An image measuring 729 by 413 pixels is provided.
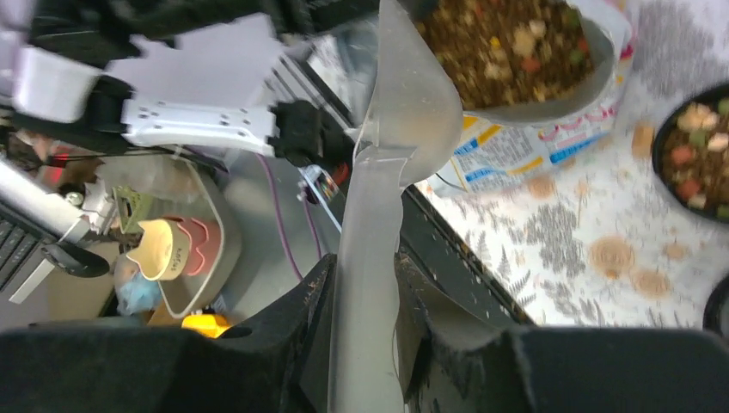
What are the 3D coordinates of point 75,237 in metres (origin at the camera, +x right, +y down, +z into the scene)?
(-0.482, 0.045, 0.605)

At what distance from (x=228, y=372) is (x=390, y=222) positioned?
0.326 feet

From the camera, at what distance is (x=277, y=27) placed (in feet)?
0.881

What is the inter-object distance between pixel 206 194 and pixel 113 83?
34.4cm

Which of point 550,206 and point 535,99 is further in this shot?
point 550,206

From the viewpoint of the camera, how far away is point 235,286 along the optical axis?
0.787 m

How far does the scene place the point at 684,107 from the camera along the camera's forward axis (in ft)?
1.089

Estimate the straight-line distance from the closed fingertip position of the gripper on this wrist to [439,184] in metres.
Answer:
0.239

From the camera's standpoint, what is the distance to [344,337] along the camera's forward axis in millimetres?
121

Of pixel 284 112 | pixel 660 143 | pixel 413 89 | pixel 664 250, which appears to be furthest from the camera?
pixel 284 112

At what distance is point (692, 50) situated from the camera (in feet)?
1.228

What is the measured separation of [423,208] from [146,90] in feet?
1.941

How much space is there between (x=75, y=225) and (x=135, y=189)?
0.213m

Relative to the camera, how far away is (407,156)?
14.9cm

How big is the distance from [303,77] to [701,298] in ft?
2.288

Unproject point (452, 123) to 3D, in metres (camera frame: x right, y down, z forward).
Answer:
(0.036, -0.037, 0.157)

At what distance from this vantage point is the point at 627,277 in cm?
37.9

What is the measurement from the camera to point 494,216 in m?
0.473

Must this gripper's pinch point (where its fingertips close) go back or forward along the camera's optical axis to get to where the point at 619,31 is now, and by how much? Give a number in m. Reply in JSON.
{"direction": "forward", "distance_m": 0.053}

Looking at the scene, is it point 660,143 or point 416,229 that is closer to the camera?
point 660,143

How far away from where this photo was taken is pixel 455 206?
1.668ft

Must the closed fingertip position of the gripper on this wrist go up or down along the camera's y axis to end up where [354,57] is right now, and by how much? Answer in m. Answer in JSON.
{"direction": "up", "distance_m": 0.144}

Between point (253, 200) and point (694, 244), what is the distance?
712mm

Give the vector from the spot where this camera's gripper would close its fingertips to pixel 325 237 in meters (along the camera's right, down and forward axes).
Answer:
(-0.073, 0.027, 0.497)

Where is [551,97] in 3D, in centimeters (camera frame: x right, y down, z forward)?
(17.0, -10.5, 34.2)

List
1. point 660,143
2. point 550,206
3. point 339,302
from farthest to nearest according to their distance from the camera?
1. point 550,206
2. point 660,143
3. point 339,302

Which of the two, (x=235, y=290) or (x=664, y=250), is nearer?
(x=664, y=250)
